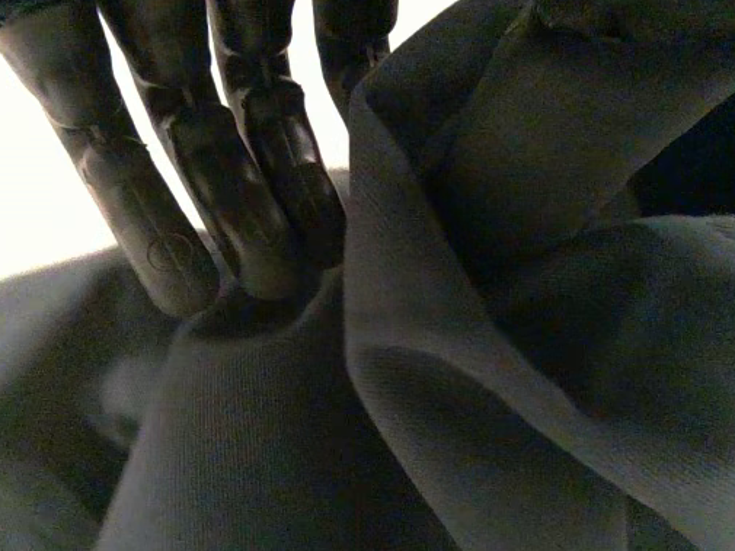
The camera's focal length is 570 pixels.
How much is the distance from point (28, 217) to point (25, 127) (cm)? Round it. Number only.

10

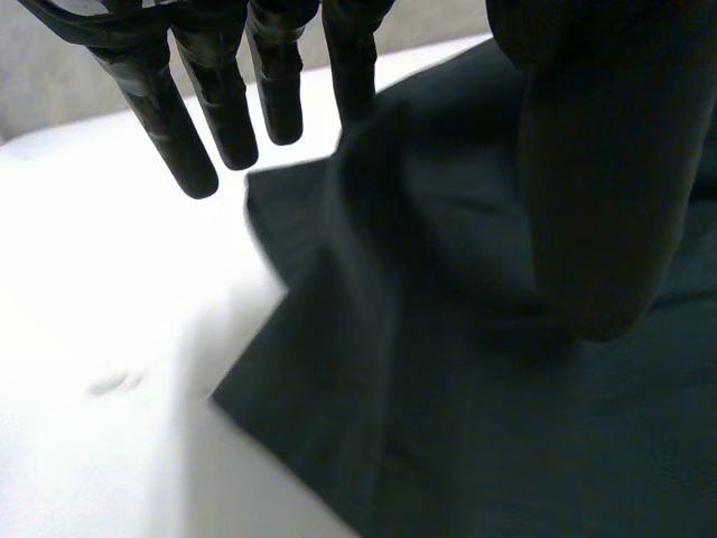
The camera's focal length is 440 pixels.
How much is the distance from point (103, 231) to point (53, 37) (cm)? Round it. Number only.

34

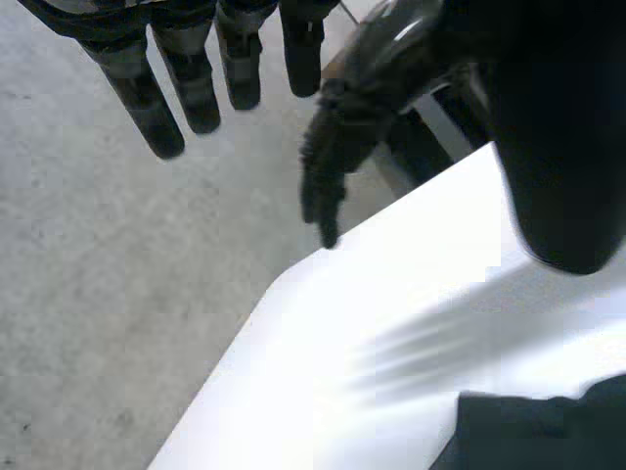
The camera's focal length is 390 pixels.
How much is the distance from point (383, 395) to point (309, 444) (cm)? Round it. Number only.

8

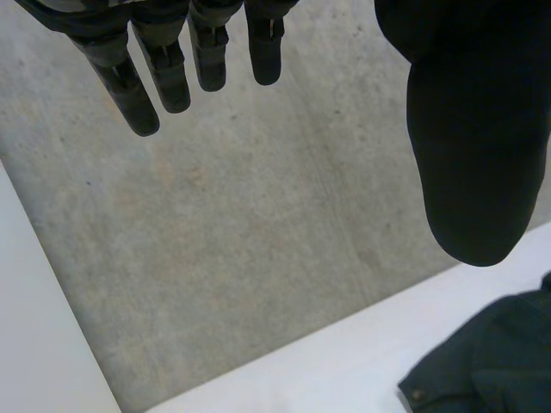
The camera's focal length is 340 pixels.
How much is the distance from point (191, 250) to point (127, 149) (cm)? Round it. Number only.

24

